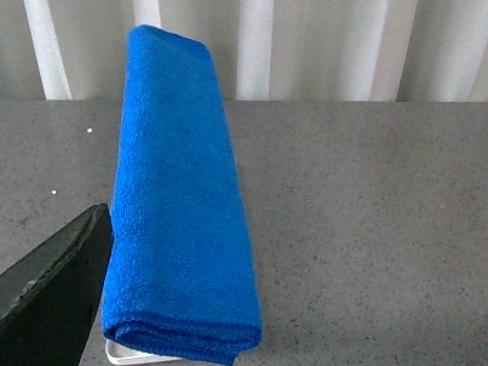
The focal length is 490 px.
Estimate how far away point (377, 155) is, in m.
0.622
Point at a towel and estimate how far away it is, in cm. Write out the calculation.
Pixel: (181, 190)
Endpoints: (113, 195), (241, 195)
Apparent size = 241 - 113 = 128 px
Actual size ≈ 9.3 cm
Depth = focal length * actual size / apparent size = 490 * 9.3 / 128 = 35.6 cm
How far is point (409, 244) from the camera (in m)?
0.486
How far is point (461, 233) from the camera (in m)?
0.504
